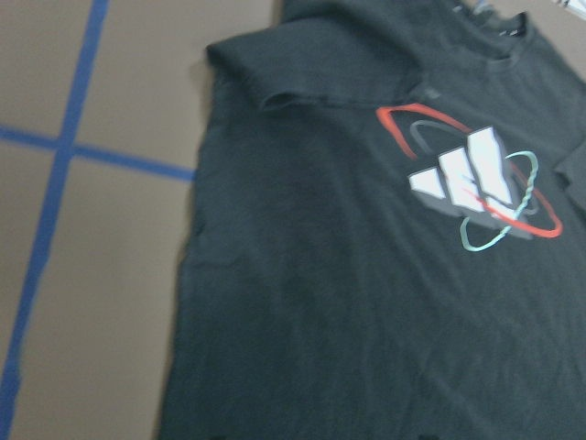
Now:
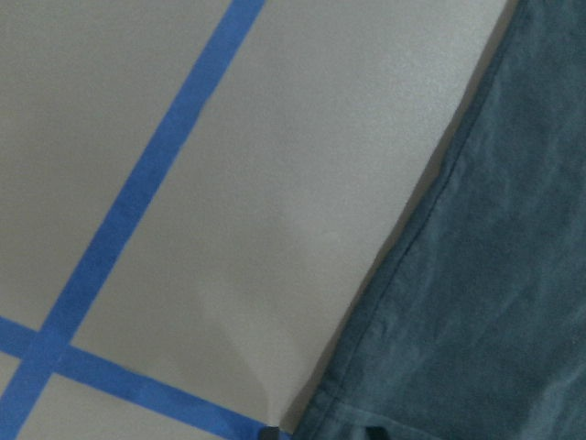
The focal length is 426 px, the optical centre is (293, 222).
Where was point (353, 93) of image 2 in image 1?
out of view
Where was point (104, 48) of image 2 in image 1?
out of view
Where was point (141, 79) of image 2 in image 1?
out of view
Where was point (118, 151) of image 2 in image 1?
out of view
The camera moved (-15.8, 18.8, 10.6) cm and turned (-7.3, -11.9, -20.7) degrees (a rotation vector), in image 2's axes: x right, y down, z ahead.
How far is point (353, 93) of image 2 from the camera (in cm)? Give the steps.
Match in image 1: out of view, so can't triangulate
Depth: about 16.4 cm
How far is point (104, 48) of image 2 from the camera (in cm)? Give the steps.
Match in image 1: out of view, so can't triangulate
Depth: about 14.0 cm
